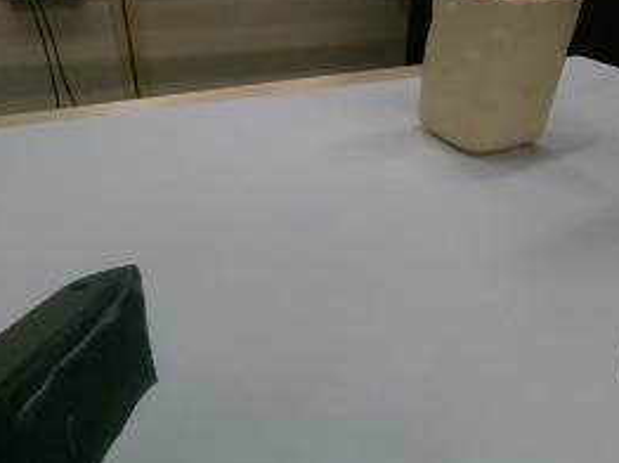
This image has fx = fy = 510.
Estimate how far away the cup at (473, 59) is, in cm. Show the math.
True size ≈ 9.7 cm
Edges: (425, 46), (555, 83)
Size in the image = sqrt((555 - 425)^2 + (83 - 46)^2) = 135 px
Depth = focal length * true size / size in the image = 510 * 9.7 / 135 = 36.6 cm
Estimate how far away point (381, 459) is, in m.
0.17
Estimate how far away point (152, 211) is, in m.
0.29
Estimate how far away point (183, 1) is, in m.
1.40
